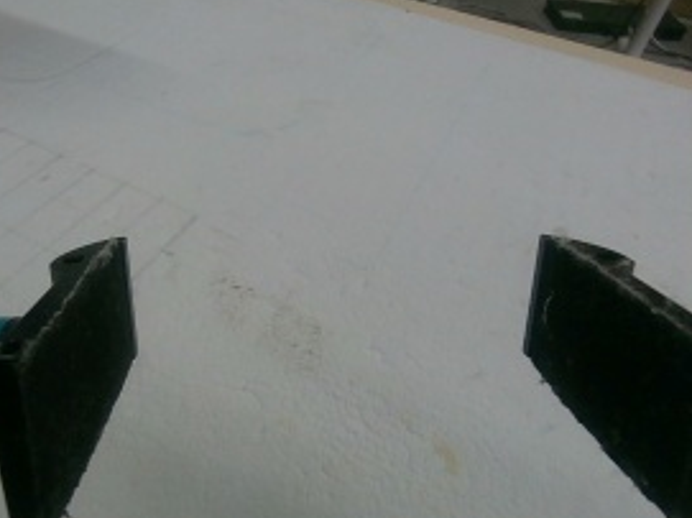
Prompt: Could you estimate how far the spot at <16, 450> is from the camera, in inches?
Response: about 2.4 in

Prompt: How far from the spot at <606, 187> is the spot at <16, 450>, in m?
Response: about 0.282 m

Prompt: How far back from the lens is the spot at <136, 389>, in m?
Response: about 0.172 m

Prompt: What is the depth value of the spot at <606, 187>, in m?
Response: about 0.284 m

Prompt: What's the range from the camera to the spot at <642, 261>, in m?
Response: about 0.251 m

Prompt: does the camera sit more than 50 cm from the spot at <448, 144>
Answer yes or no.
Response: no

